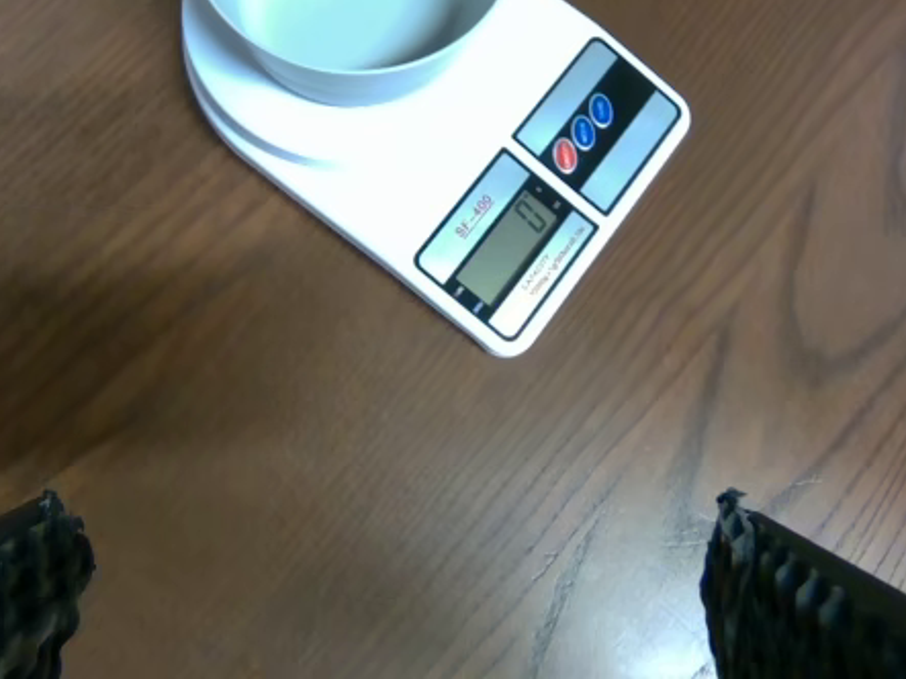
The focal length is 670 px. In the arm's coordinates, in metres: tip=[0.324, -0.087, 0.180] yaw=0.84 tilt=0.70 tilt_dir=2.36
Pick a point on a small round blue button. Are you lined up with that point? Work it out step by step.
Small round blue button: pixel (598, 107)
Going straight down, the gripper lands at: (377, 501)
Gap right in the picture ≈ 0.098 m
Gap up in the picture ≈ 0.174 m
Picture right, in the arm's axes = (cos(yaw), sin(yaw)) = (cos(0.84), sin(0.84)) = (0.667, 0.745)
Picture up, in the arm's axes = (-sin(yaw), cos(yaw)) = (-0.745, 0.667)
Move = gap right * picture right + gap up * picture up = 0.098 * (0.667, 0.745) + 0.174 * (-0.745, 0.667) = (-0.064, 0.189) m
New position = tip + move = (0.324, -0.087) + (-0.064, 0.189) = (0.260, 0.102) m
Distance to move = sqrt((-0.064)^2 + 0.189^2) = 0.200 m
Lined up (within 0.02 m)? 0.200 >= 0.02, so no
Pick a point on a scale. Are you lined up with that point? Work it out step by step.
Scale: pixel (475, 178)
Going straight down, the gripper lands at: (377, 501)
Gap right in the picture ≈ 0.040 m
Gap up in the picture ≈ 0.135 m
Picture right, in the arm's axes = (cos(yaw), sin(yaw)) = (cos(0.84), sin(0.84)) = (0.667, 0.745)
Picture up, in the arm's axes = (-sin(yaw), cos(yaw)) = (-0.745, 0.667)
Move = gap right * picture right + gap up * picture up = 0.040 * (0.667, 0.745) + 0.135 * (-0.745, 0.667) = (-0.074, 0.120) m
New position = tip + move = (0.324, -0.087) + (-0.074, 0.120) = (0.250, 0.033) m
Distance to move = sqrt((-0.074)^2 + 0.120^2) = 0.141 m
Lined up (within 0.02 m)? 0.141 >= 0.02, so no
